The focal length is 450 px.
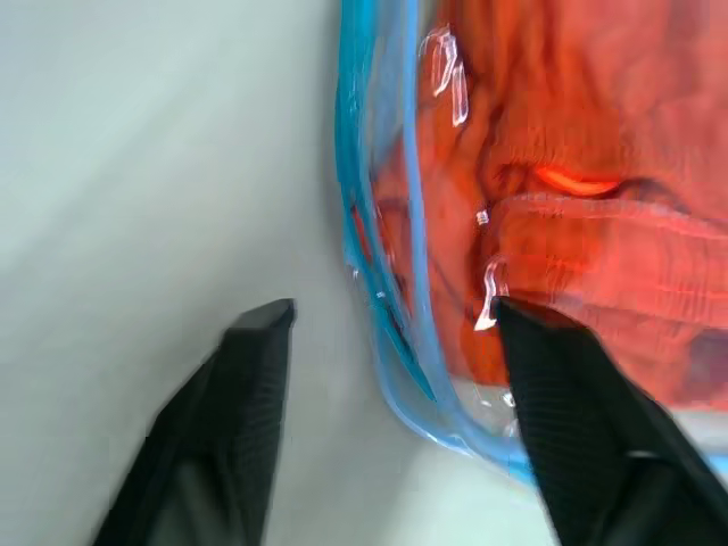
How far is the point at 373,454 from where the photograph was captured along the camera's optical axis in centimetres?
11.8

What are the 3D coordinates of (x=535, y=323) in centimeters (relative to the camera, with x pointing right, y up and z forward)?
(3.2, -1.0, 8.3)

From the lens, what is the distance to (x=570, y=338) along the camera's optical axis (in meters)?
0.076

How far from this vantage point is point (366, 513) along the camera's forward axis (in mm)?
114

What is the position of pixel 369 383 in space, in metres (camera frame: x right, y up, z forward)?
(0.003, -0.030, 0.121)

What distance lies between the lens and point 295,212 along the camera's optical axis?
13.2cm

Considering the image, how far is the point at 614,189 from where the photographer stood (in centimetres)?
11.1

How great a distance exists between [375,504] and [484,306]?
58 mm

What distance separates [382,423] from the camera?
12.0cm

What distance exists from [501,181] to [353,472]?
85 millimetres

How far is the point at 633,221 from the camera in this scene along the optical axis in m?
0.110

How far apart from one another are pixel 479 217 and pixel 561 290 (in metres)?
0.027

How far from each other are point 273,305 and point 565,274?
2.75 inches

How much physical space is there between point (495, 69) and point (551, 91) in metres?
0.016

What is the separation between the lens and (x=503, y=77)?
11.8 centimetres

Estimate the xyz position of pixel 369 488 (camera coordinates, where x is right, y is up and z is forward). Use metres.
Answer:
(0.003, -0.056, 0.116)

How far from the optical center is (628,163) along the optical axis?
0.112m

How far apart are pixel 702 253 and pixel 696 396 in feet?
0.130
